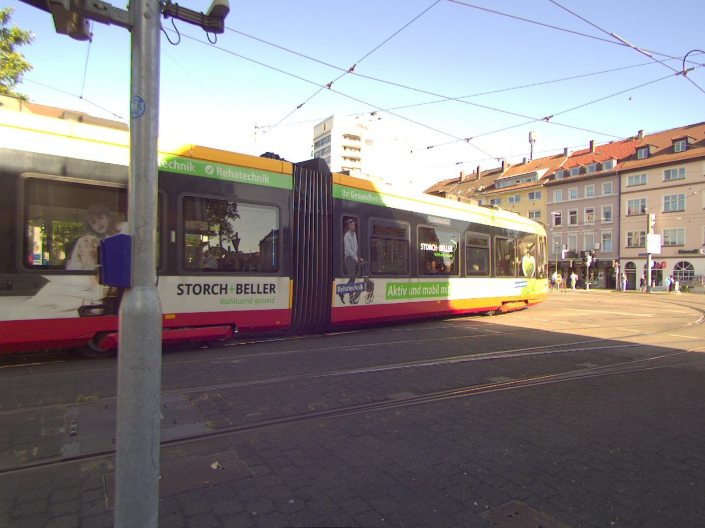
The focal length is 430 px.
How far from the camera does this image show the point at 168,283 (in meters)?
6.59

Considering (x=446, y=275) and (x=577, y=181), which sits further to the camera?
(x=577, y=181)

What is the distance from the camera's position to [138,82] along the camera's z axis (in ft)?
4.95

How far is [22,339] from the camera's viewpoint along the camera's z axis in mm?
5422

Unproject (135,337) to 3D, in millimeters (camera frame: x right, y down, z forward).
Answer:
(-3249, 1060, 6312)

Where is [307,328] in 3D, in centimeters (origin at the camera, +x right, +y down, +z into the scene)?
(-99, 138, 951)

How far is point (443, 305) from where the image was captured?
1174cm

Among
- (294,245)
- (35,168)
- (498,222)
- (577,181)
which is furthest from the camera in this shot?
(577,181)

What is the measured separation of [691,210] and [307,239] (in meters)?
57.3

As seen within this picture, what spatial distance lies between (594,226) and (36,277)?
212 ft

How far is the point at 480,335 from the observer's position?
8981mm

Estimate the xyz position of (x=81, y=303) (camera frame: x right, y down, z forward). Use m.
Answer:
(-3.68, 0.52, 5.71)

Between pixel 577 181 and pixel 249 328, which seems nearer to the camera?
pixel 249 328

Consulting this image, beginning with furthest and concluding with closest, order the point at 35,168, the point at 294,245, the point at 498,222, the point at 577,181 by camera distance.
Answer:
1. the point at 577,181
2. the point at 498,222
3. the point at 294,245
4. the point at 35,168

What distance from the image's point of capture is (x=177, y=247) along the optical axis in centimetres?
676

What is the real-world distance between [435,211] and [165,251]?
710 cm

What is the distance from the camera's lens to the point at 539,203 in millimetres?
65691

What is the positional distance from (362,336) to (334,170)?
11.3ft

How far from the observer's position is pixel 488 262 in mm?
13876

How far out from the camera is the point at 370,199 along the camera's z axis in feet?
31.1

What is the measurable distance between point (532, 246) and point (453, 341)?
945cm

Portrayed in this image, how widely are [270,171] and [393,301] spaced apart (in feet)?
13.6
